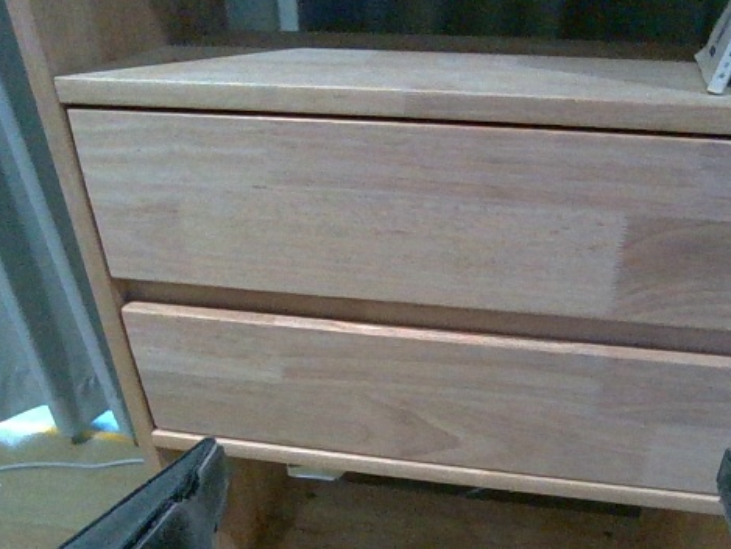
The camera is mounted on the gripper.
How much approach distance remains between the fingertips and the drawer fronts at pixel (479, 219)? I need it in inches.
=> 12.6 inches.
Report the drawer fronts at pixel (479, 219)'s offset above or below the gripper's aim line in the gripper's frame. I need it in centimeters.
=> Down by 7.1 centimeters.
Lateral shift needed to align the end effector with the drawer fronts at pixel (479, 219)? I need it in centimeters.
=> Right by 3.4 centimeters.
